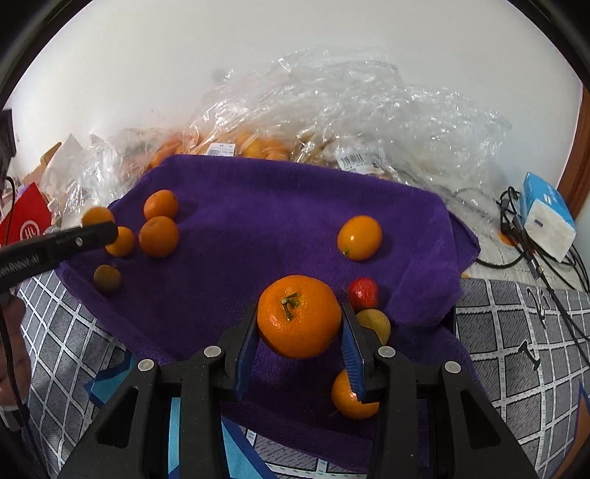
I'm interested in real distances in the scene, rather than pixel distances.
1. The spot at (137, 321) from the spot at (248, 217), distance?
approx. 13.8 cm
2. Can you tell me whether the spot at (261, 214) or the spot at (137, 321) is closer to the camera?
the spot at (137, 321)
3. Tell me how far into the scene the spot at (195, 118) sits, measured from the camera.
approx. 28.0 cm
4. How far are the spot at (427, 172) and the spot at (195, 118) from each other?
approx. 33.6 cm
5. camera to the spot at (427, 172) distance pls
approx. 23.3 cm
